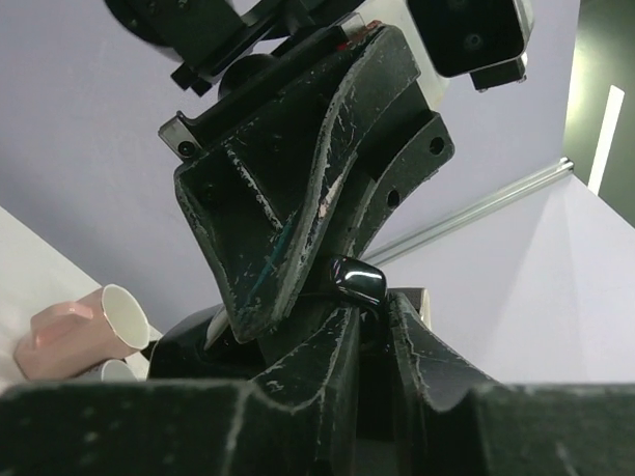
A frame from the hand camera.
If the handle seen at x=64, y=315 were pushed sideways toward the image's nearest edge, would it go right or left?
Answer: left
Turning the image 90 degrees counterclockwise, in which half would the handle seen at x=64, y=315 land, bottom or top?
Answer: bottom
